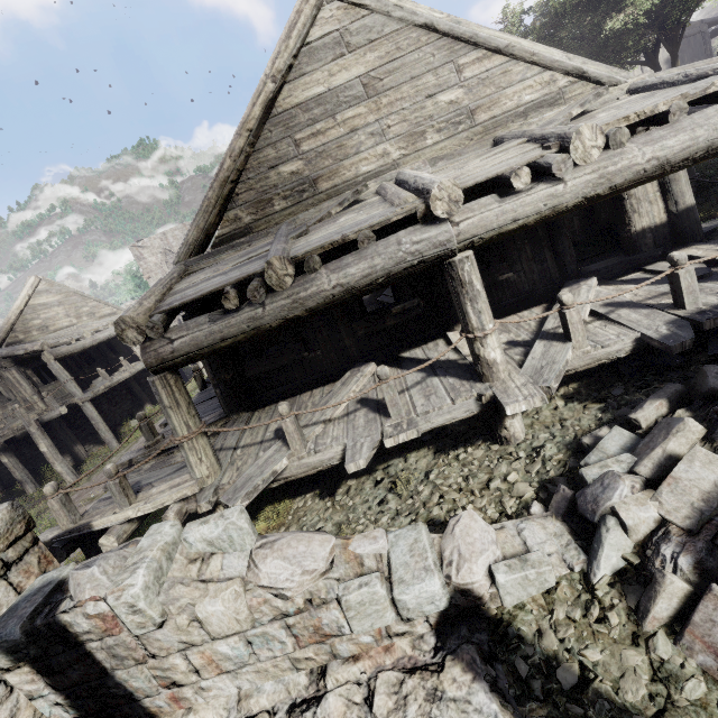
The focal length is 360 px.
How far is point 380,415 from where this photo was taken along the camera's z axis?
5.34 m

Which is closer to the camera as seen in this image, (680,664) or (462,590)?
(680,664)

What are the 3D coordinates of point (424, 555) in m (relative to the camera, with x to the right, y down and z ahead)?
(0.64, 1.93, 3.53)

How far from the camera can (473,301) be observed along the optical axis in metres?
4.66

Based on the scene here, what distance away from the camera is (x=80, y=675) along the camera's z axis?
337cm

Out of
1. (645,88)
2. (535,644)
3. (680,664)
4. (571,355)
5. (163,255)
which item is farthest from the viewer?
(163,255)

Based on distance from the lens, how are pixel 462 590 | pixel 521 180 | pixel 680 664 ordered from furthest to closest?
pixel 521 180
pixel 462 590
pixel 680 664

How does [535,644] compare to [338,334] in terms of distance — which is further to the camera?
[338,334]

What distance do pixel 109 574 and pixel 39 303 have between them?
69.9ft

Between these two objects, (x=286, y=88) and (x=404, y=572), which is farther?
(x=286, y=88)

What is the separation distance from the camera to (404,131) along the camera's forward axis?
6.35m

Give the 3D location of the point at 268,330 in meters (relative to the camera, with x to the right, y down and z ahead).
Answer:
(-1.25, -0.40, 4.98)

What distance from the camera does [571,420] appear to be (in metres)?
4.99

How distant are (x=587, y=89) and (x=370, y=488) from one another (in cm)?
776

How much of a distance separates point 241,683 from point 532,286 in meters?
7.34

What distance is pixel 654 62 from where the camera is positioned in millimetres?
14500

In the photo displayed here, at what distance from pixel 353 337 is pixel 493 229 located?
3337mm

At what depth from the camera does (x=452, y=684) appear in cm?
305

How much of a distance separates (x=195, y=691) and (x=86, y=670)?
1.02m

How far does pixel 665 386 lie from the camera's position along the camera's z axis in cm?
430

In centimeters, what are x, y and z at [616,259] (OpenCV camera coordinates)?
(499, -192, 695)

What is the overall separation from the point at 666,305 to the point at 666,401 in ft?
6.02

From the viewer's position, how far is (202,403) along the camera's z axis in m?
9.45
